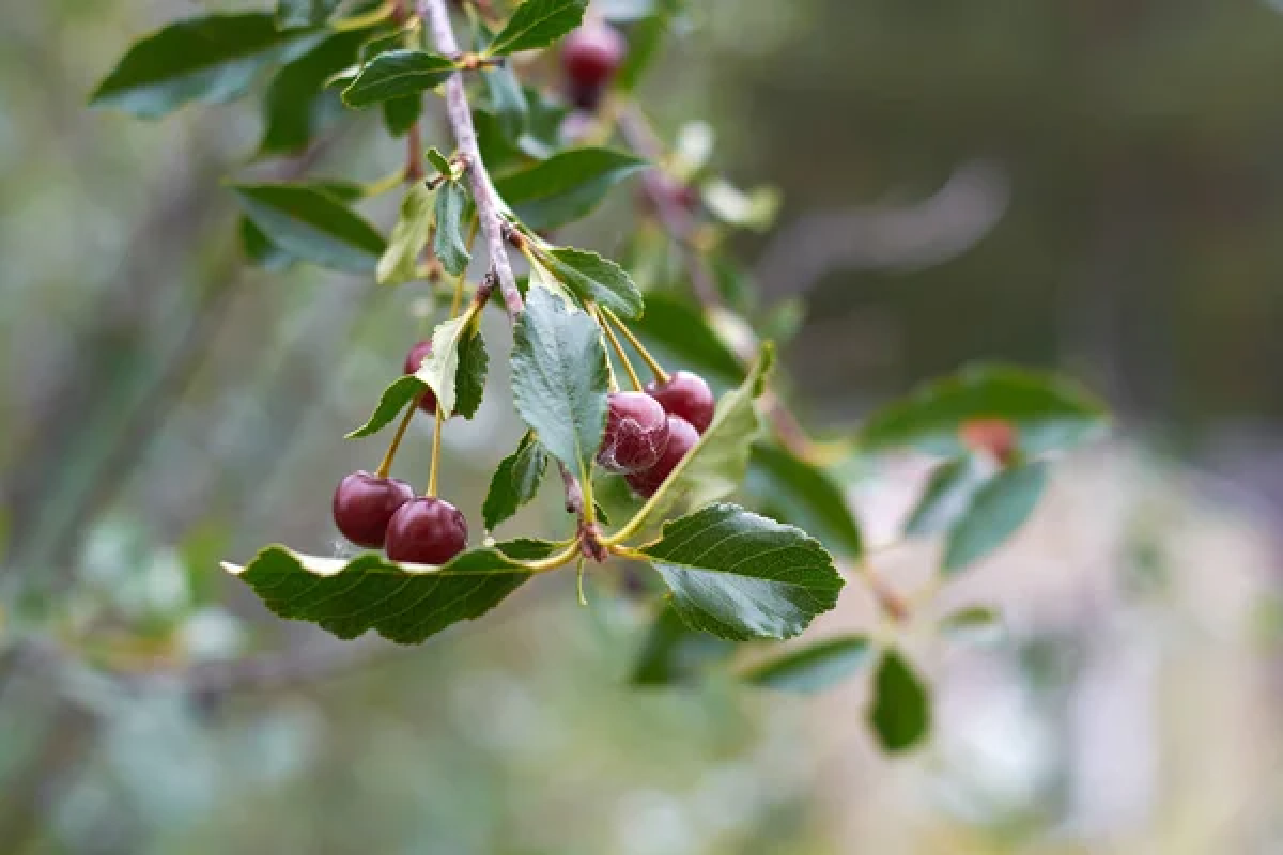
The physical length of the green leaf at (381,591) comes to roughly 5.4 cm.
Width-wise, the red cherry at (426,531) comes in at 1.5 cm.
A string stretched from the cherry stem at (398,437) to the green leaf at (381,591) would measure 3.4 cm.
